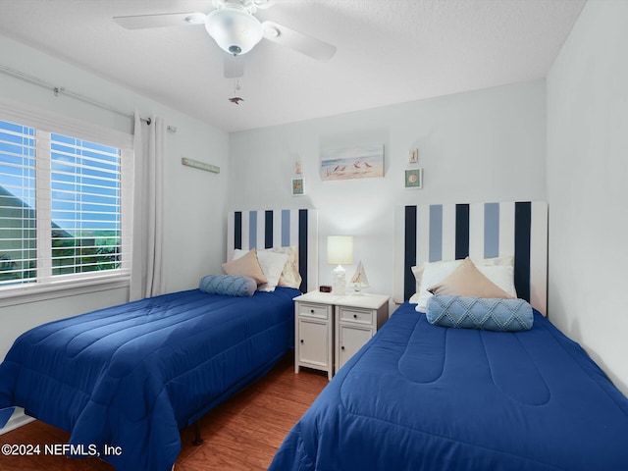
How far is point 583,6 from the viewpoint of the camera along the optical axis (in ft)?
5.52

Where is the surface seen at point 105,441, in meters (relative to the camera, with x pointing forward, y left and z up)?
(1.48, 0.98, -0.96)

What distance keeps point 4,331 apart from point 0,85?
5.14ft

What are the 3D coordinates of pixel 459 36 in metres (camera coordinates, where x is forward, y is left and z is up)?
(1.96, -0.90, 1.23)

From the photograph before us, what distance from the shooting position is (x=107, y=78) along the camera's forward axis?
2549 mm

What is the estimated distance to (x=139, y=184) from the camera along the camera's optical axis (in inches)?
110

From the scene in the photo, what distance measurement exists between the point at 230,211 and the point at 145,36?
2077 mm

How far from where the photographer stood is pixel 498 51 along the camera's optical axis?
2129 mm

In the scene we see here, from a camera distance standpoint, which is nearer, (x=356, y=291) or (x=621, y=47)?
(x=621, y=47)

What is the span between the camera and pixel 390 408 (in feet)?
3.58

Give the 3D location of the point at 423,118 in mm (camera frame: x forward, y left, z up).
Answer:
(2912, -1005, 1078)

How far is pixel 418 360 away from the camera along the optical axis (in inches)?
56.4

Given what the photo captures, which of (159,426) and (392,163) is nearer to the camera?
(159,426)

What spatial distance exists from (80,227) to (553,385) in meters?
3.08

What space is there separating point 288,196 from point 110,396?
8.07 feet

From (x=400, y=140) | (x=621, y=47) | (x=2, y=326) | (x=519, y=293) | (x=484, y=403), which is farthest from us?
(x=400, y=140)

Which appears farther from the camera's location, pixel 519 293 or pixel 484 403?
pixel 519 293

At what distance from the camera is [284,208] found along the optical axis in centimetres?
355

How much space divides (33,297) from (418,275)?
9.47 ft

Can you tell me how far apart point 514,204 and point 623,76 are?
1.35 meters

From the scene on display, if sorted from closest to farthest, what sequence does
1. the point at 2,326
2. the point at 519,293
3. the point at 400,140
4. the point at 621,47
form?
1. the point at 621,47
2. the point at 2,326
3. the point at 519,293
4. the point at 400,140

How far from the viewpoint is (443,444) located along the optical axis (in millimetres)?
966

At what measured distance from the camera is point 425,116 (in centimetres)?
291
